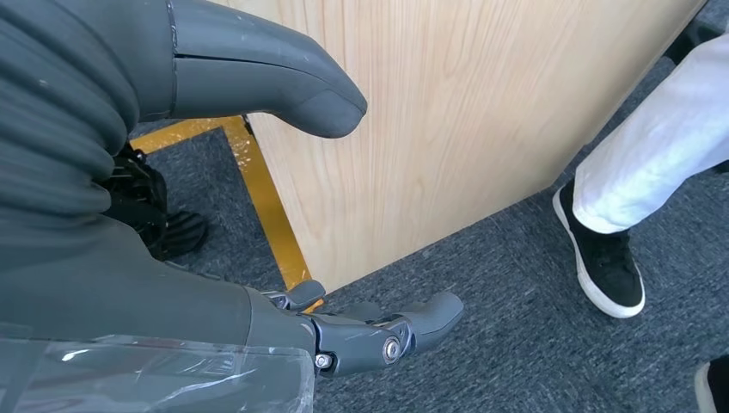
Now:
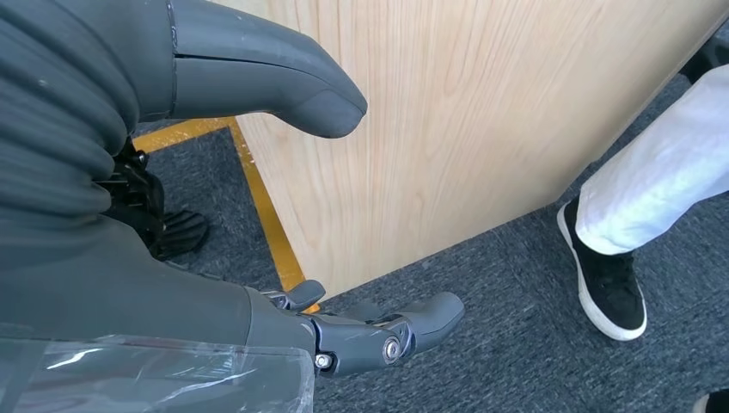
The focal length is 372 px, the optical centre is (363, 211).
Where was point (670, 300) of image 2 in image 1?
[666, 277]
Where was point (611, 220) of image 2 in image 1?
[607, 199]
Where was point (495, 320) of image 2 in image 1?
[498, 305]
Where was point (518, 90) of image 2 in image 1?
[514, 72]
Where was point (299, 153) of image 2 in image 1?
[304, 140]
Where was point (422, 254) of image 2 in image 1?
[422, 243]
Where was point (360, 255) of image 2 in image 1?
[362, 246]
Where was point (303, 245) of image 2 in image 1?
[307, 236]
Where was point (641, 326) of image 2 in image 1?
[640, 303]
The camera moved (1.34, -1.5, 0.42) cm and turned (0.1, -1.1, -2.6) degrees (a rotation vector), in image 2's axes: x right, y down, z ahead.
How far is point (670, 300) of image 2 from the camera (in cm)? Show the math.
Match in image 1: (666, 277)
Lens distortion: small
With the camera's turn undone = (666, 277) rotated by (-0.1, 1.1, 2.6) degrees = (675, 293)
Disparity in y = 293 − 300 = -7 px, too small to triangulate
Estimated depth ≈ 78.0 cm
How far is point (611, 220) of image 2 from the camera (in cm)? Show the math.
Match in image 1: (607, 199)
Lens distortion: small
With the camera's turn undone = (607, 199) rotated by (-0.1, 1.1, 2.6) degrees = (618, 211)
Disparity in y = 211 − 220 = -9 px, too small to triangulate
Estimated depth ≈ 59.4 cm
